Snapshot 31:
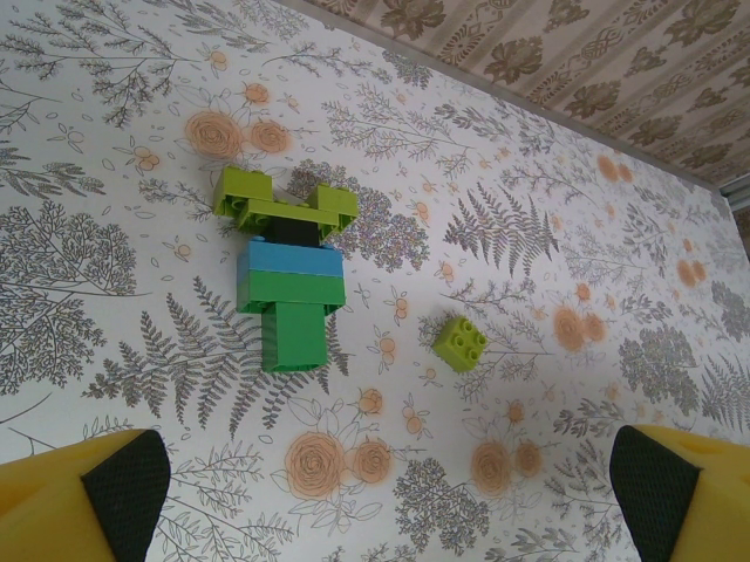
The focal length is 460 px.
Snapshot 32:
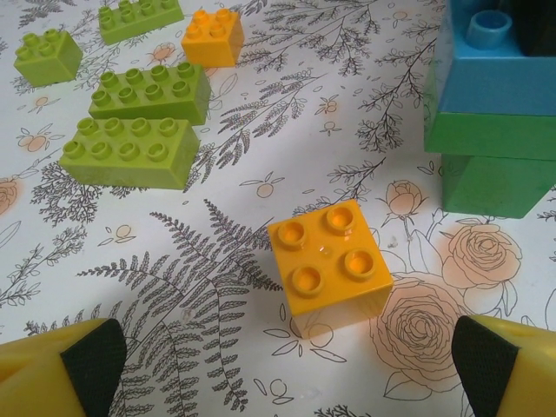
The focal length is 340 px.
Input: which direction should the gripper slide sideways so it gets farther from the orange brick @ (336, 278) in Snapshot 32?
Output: left
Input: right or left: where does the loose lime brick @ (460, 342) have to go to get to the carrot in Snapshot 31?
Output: left
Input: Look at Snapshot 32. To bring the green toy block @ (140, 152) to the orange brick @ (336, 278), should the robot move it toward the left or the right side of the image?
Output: right
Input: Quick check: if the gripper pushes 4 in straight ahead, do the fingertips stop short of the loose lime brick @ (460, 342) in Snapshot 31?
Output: yes
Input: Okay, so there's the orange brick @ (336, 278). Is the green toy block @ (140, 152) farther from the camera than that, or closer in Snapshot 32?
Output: farther
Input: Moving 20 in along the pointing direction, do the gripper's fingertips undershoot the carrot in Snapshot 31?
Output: no
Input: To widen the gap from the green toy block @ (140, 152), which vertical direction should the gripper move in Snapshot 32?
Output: down
